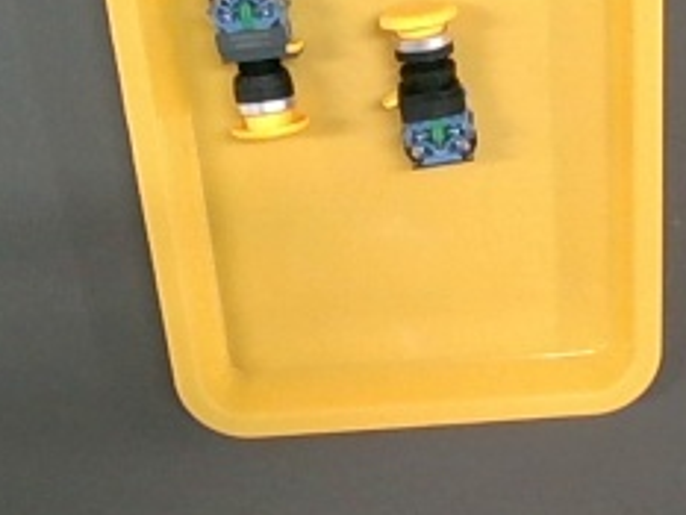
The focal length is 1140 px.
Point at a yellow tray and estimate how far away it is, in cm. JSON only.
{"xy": [410, 401], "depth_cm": 63.7}
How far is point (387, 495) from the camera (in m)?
0.68
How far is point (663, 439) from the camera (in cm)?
67.8
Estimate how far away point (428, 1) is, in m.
0.57
